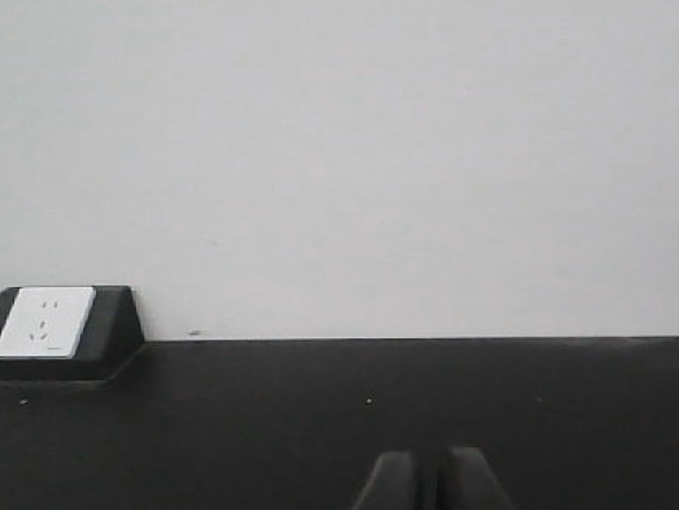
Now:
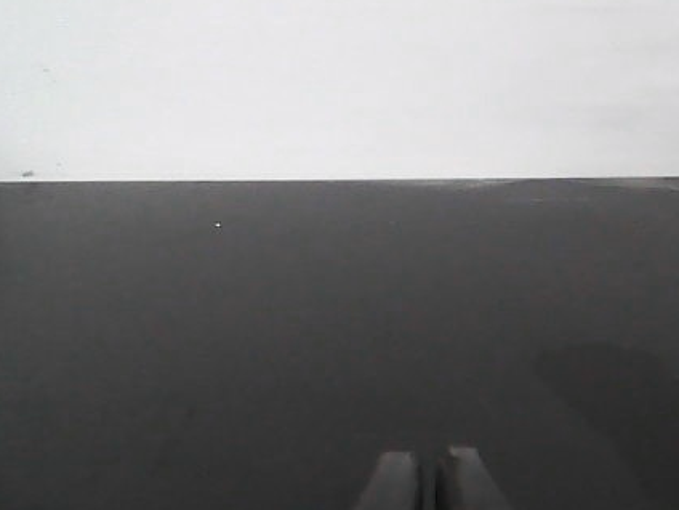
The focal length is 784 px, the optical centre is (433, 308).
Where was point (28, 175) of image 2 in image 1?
[194, 334]
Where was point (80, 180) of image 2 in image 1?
[241, 338]
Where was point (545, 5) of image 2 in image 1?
out of view
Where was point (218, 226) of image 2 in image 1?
[370, 403]
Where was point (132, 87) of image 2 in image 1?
[290, 257]
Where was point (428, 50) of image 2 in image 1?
[574, 218]
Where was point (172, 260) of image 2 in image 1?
[329, 449]
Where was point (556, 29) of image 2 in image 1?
out of view
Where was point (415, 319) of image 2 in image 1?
out of view
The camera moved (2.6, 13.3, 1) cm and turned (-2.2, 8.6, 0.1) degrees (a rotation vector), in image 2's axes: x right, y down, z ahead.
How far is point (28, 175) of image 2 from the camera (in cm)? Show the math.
Same point in image 1: (194, 334)
Lens distortion: small
Corrected for the turn = (194, 334) rotated by (2.2, -8.6, -0.1) degrees = (58, 305)
Shift in y = 305 - 175 = 130 px
Pixels from centre = 305 - 308 = -3 px
Depth = (focal length · move down - pixels from centre · move ahead) / shift = (784 · 13.3 - (-3) · 1) / 130 = (10427.2 - (-3)) / 130 = 10430.2 / 130 = 80.2 cm
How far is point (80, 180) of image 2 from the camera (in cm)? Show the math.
Same point in image 1: (241, 338)
Lens distortion: small
Corrected for the turn = (241, 338) rotated by (2.2, -8.6, -0.1) degrees = (111, 309)
Shift in y = 309 - 180 = 129 px
Pixels from centre = 309 - 308 = 1 px
Depth = (focal length · move down - pixels from centre · move ahead) / shift = (784 · 13.3 - 1 · 1) / 129 = (10427.2 - 1) / 129 = 10426.2 / 129 = 80.8 cm
